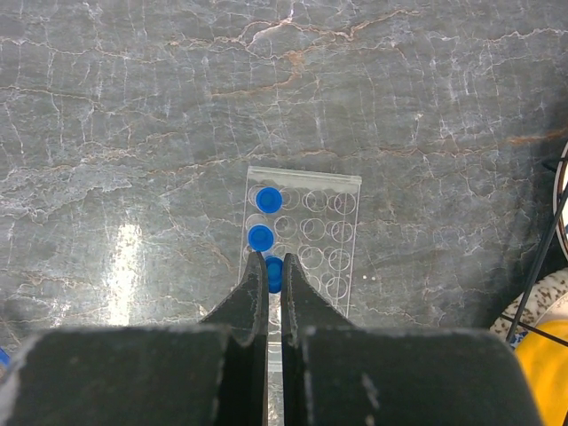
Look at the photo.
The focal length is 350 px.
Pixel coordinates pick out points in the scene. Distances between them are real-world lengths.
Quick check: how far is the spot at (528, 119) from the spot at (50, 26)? Approx. 14.4 in.
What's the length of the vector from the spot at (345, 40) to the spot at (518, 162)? Approx. 6.8 in.
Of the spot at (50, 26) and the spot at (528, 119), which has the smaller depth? The spot at (50, 26).
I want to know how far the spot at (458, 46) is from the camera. Approx. 10.7 in.
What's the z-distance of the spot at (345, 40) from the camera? Approx. 10.2 in.
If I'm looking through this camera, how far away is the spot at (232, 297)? Approx. 3.8 in.
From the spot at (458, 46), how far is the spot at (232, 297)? Approx. 11.0 in.
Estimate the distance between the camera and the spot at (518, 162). Approx. 11.1 in.
